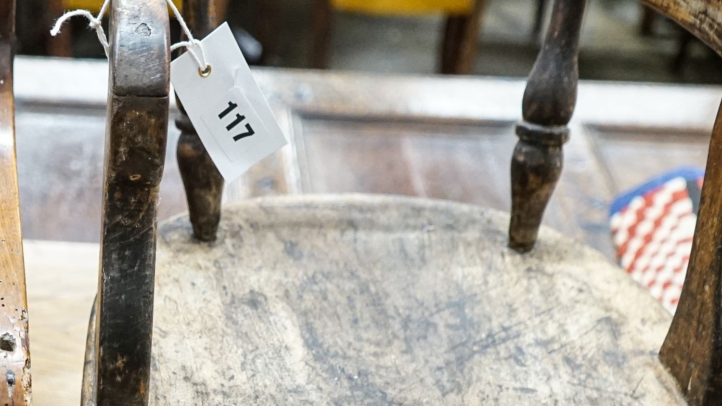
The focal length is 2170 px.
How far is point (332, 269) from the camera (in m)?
1.06
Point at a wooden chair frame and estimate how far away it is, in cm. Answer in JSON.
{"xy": [701, 340], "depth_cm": 94.6}
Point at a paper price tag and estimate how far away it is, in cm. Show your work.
Position in the image: (227, 105)
Endpoints: (201, 41), (252, 167)
Size in the image = sqrt((252 - 201)**2 + (167 - 41)**2) = 136 px
Real size ~ 6.2 cm
Depth = focal length * real size / size in the image = 2170 * 6.2 / 136 = 98.9 cm
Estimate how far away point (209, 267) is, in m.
1.05
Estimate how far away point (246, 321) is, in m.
1.01
